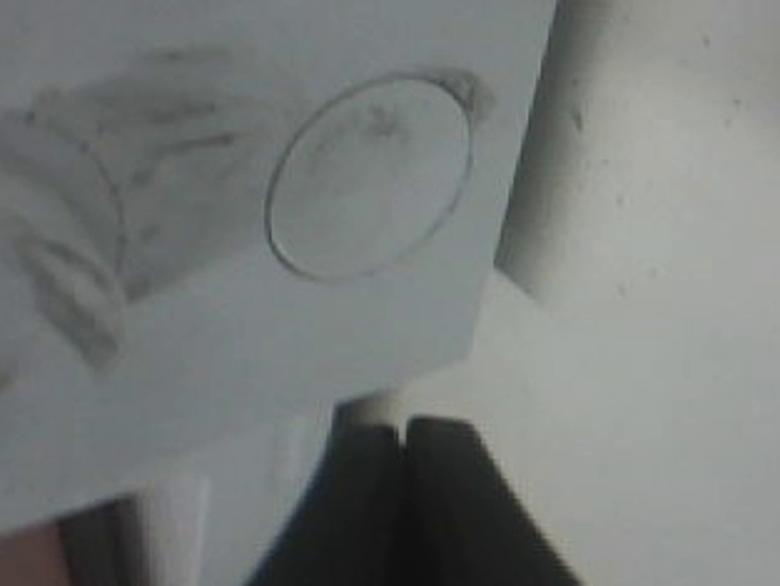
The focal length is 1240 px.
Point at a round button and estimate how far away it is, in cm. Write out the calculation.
Position in the image: (372, 175)
Opposite edges: (284, 264), (453, 95)
Span in the image = sqrt((453 - 284)^2 + (264 - 95)^2) = 239 px
Actual span ≈ 3.5 cm
Depth = focal length * actual span / span in the image = 1240 * 3.5 / 239 = 18.2 cm
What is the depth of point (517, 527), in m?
0.095
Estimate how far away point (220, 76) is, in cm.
15.4
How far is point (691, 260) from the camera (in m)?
0.195
